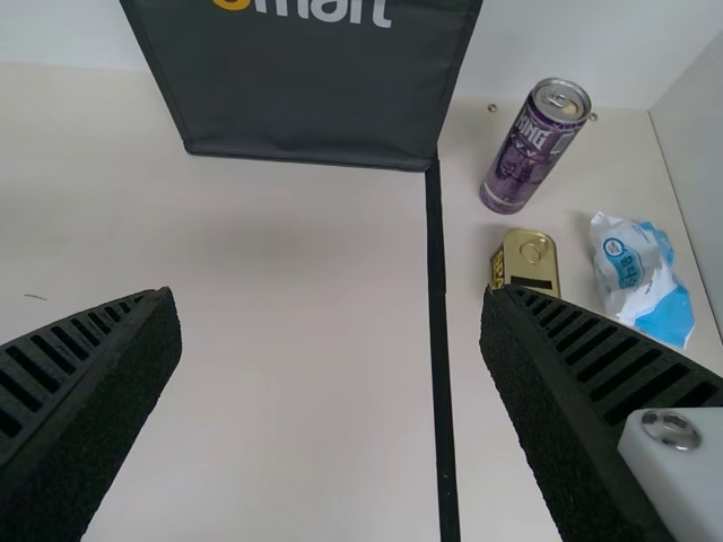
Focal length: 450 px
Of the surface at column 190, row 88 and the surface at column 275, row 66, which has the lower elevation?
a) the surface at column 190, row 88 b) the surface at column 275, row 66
a
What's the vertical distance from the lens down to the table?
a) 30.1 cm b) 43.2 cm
b
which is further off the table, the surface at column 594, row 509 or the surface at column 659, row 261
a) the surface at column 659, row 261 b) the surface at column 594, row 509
b
